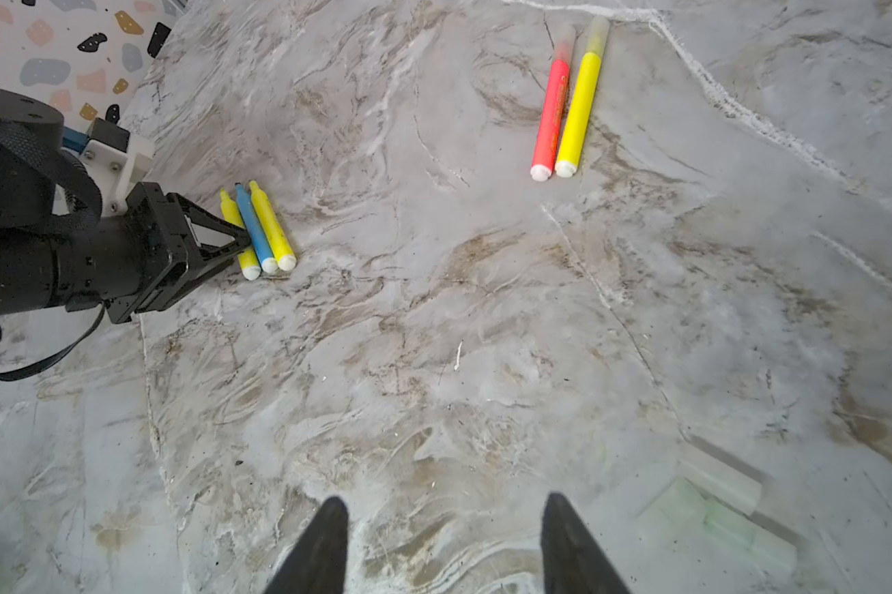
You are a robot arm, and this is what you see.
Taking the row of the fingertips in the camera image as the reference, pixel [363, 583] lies below it.
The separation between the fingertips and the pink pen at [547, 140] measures 290 mm.
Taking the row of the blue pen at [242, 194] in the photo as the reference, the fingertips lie below it.
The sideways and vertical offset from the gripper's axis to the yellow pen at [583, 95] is 108 mm to the right and 34 mm up.
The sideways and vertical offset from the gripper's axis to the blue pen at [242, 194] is 199 mm to the left and 69 mm down.
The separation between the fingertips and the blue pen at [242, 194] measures 437 mm.
